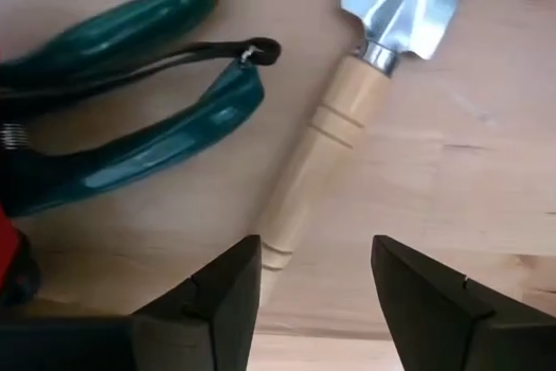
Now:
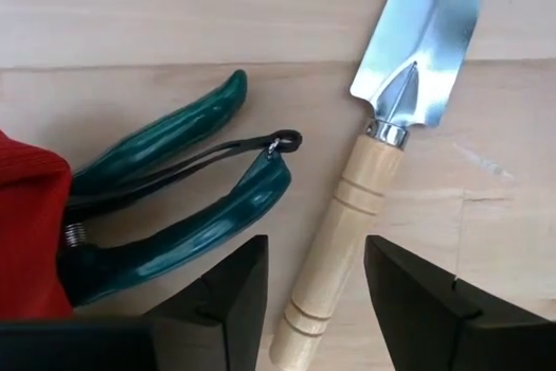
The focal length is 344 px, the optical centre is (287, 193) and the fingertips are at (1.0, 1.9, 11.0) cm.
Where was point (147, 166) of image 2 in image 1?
[101, 63]
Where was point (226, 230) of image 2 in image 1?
[186, 146]
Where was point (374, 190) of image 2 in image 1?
[354, 119]
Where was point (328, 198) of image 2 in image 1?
[303, 125]
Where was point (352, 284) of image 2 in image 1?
[318, 219]
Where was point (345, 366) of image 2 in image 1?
[305, 302]
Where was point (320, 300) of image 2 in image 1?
[284, 234]
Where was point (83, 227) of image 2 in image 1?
[22, 129]
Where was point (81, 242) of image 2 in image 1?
[20, 145]
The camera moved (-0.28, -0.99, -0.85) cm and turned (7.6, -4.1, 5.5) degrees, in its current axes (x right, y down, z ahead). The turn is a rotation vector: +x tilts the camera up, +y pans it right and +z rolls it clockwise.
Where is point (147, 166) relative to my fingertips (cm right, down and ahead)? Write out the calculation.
Same point in image 1: (101, 63)
Lens distortion: small
With the camera's turn undone = (101, 63) rotated by (-7.6, 4.1, -5.5) degrees = (129, 132)
Disparity in y = 132 − 166 = -34 px
Pixels from centre = 132 − 193 = -61 px
Depth = (focal length × move down − pixels from centre × move ahead) / disparity = (344 × (-0.99) − (-61) × (-0.85)) / (-34) = (-340.56 − 51.85) / (-34) = -392.41 / (-34) = 11.5 cm
Right of the camera = (x − centre x) × depth / focal length = (147 − 287) × 11.5 / 344 = -4.7 cm
Down from the camera = (y − centre y) × depth / focal length = (166 − 193) × 11.5 / 344 = -0.9 cm
From the fingertips = (right, down, depth) − fingertips = (-4.7, -0.9, 11.5) − (1.0, 1.9, 11.0) = (-5.7, -2.8, 0.5) cm
If I closed now, would that point be between the fingertips? no
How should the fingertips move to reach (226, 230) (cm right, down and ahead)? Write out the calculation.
Same point in image 1: (186, 146)
Lens distortion: small
With the camera's turn undone = (186, 146) rotated by (-7.6, 4.1, -5.5) degrees = (211, 201)
Disparity in y = 201 − 230 = -29 px
Pixels from centre = 201 − 193 = 8 px
Depth = (focal length × move down − pixels from centre × move ahead) / disparity = (344 × (-0.99) − 8 × (-0.85)) / (-29) = (-340.56 − (-6.8)) / (-29) = -333.76 / (-29) = 11.5 cm
Right of the camera = (x − centre x) × depth / focal length = (226 − 287) × 11.5 / 344 = -2.0 cm
Down from the camera = (y − centre y) × depth / focal length = (230 − 193) × 11.5 / 344 = 1.2 cm
From the fingertips = (right, down, depth) − fingertips = (-2.0, 1.2, 11.5) − (1.0, 1.9, 11.0) = (-3.0, -0.7, 0.5) cm
If I closed now, would that point be between the fingertips? maybe
